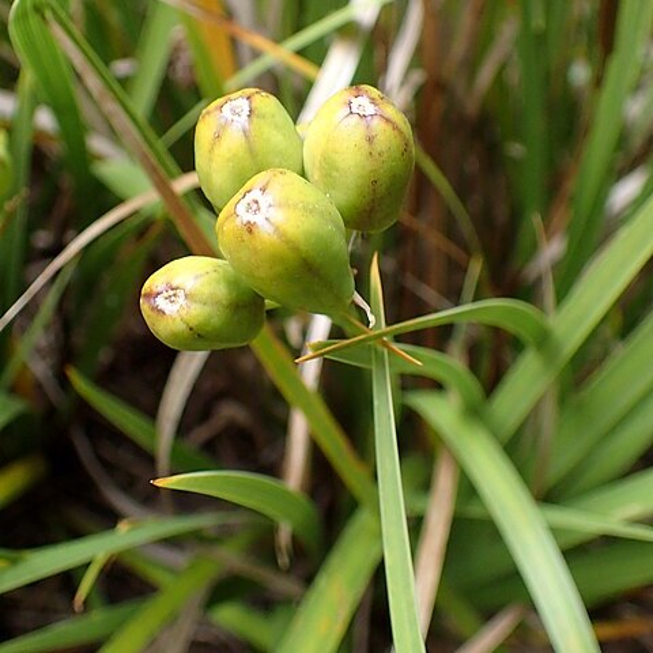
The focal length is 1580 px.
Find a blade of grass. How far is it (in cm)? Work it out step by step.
Position in the image: (465, 313)
Edges: (297, 359), (542, 313)
Size in pixels = sqrt((542 - 297)^2 + (359 - 313)^2) = 249 px
Physical size ≈ 1.6 cm
Depth = focal length * physical size / size in pixels = 1580 * 1.6 / 249 = 10.2 cm
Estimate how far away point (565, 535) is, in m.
0.120
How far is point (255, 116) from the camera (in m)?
0.082
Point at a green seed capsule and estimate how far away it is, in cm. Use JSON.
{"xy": [361, 157], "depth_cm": 8.0}
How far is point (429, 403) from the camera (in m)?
0.121
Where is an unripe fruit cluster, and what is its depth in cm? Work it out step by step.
Position in the image: (282, 211)
Edges: (168, 344), (380, 94)
Size in pixels = sqrt((380 - 168)^2 + (344 - 94)^2) = 328 px
Physical size ≈ 1.7 cm
Depth = focal length * physical size / size in pixels = 1580 * 1.7 / 328 = 8.2 cm
